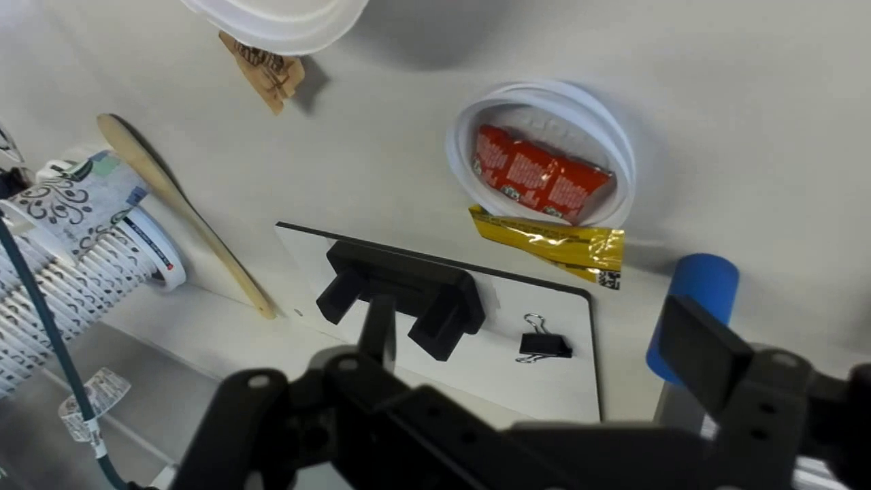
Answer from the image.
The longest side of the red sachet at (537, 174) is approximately 2.6 inches.
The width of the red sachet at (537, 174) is 1.2 inches.
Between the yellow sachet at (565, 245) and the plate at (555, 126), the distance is 2.5 inches.
